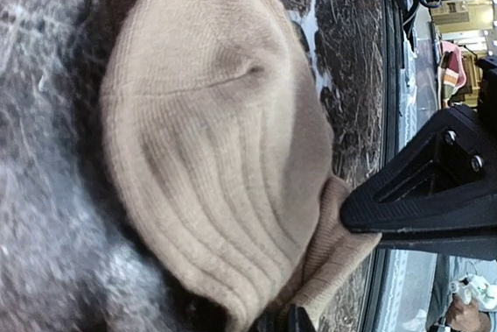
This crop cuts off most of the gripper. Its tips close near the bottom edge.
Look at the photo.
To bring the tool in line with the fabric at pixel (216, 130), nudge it left.
